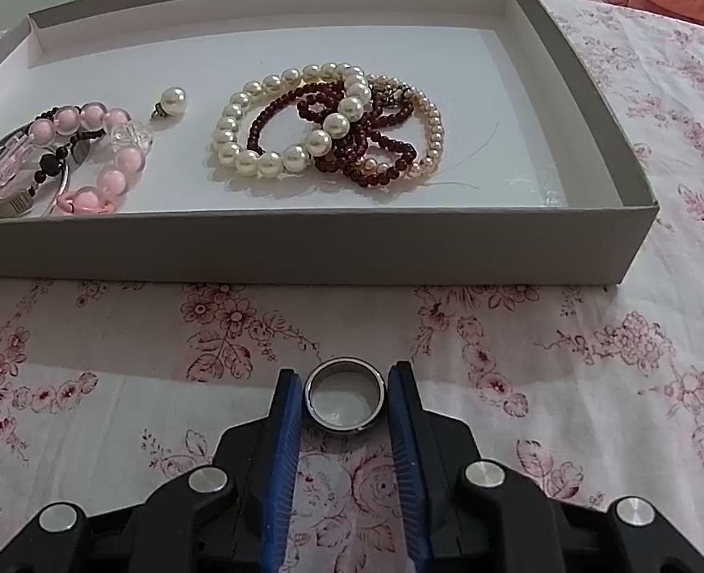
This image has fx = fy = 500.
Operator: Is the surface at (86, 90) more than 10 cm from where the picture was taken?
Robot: Yes
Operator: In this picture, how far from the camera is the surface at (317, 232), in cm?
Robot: It's roughly 12.7 cm from the lens.
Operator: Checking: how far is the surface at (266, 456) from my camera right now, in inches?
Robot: It's roughly 3.4 in from the lens.
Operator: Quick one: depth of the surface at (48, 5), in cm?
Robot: Its depth is about 107.4 cm.
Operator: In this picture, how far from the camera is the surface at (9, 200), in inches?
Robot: I'd say 6.7 in.
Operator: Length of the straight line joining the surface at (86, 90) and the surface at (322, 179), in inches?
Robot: Best guess: 6.5 in.
